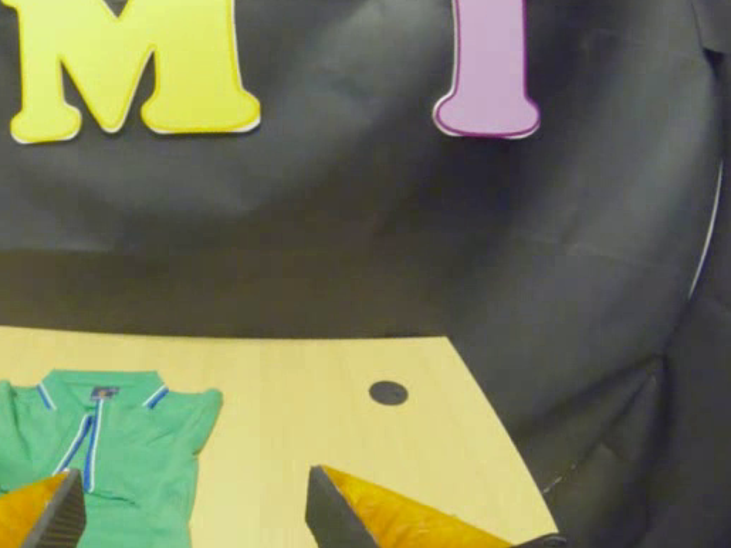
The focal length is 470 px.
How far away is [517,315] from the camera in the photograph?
2.298ft

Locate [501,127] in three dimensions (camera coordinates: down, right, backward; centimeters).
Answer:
(-21.1, 19.6, -55.9)

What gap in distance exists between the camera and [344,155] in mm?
547

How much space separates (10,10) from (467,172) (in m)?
0.67

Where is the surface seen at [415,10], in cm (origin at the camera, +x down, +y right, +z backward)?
(-36.2, 9.7, -48.2)

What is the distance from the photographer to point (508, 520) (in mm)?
402

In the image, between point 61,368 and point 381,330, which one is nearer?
point 61,368

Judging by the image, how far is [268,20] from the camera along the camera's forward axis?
0.46 m

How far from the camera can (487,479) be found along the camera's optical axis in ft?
1.51

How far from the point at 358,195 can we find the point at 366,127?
9.9 cm

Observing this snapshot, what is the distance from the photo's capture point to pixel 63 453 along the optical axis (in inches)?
14.85

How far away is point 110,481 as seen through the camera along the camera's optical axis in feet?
1.20

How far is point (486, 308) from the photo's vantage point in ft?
2.30

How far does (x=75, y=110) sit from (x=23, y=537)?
571mm

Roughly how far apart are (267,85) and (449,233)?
32.5 cm

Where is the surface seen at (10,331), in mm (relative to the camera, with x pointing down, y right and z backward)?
(113, -572, -572)

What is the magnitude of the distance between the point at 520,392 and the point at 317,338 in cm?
38.2

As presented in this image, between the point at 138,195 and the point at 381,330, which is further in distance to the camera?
the point at 381,330

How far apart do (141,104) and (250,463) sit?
501mm

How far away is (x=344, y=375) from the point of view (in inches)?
24.64

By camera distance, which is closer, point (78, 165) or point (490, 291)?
point (78, 165)
